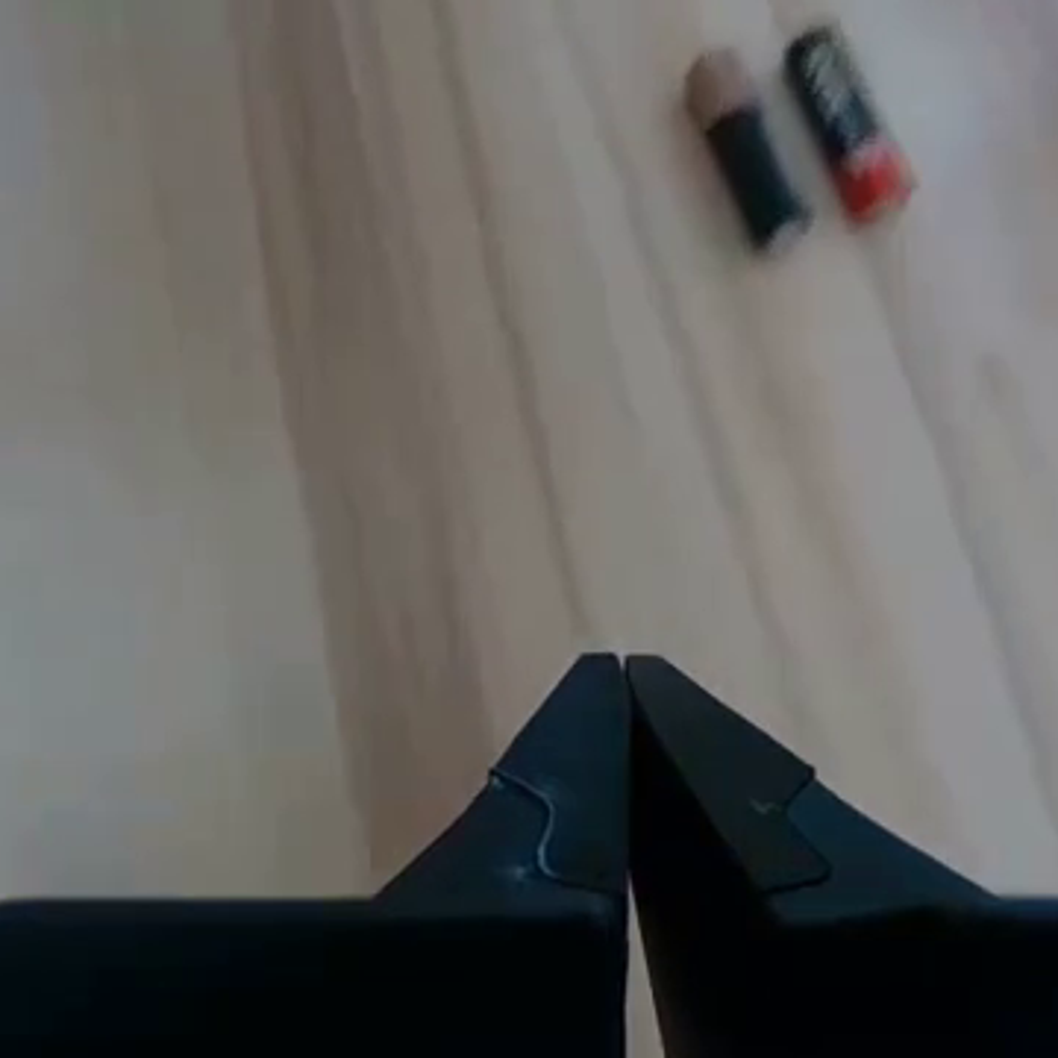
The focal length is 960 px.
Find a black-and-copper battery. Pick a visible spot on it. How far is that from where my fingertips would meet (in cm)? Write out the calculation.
Where the fingertips would meet: pixel (611, 698), depth ≈ 10.9 cm
Black-and-copper battery: pixel (724, 101), depth ≈ 22.5 cm
Forward = object depth - fingertip depth = 22.5 - 10.9 = 11.6 cm
Right of the fingertips ≈ 3.8 cm
Down from the fingertips ≈ -12.1 cm
Distance = sqrt(forward^2 + right^2 + down^2) = sqrt(11.6^2 + 3.8^2 + (-12.1)^2) = 17.2 cm
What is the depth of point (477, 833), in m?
0.066
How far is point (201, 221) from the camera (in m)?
0.201
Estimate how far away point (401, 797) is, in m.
0.178
